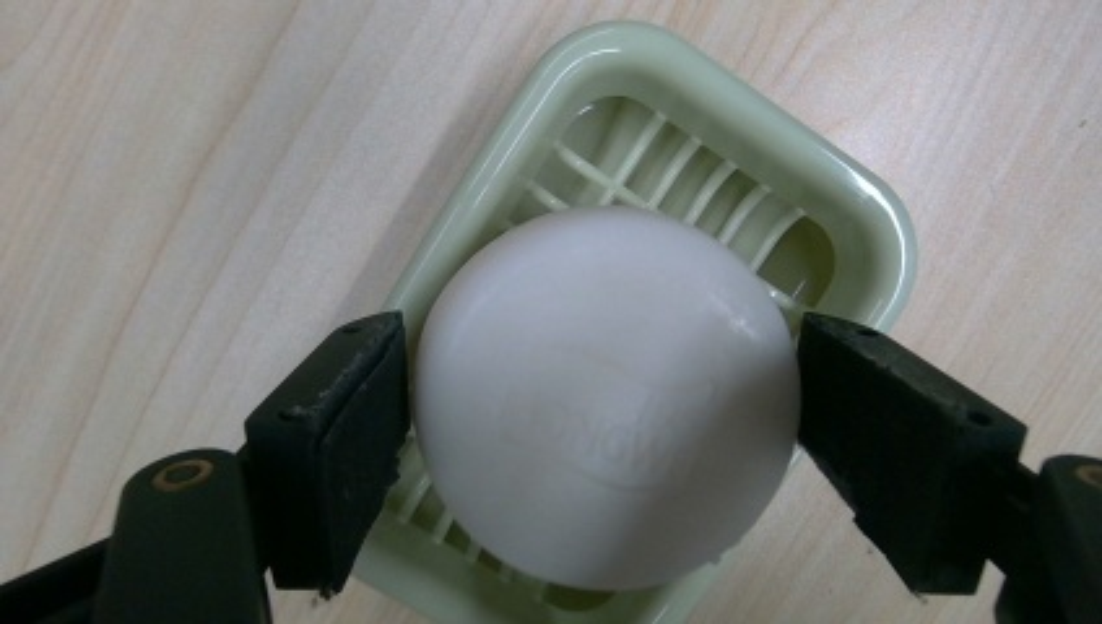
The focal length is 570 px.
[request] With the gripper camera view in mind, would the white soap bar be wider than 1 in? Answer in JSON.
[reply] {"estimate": true}
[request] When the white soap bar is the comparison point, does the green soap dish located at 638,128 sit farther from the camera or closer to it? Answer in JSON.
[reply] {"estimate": "farther"}
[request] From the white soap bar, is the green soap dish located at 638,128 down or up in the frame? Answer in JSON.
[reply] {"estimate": "up"}
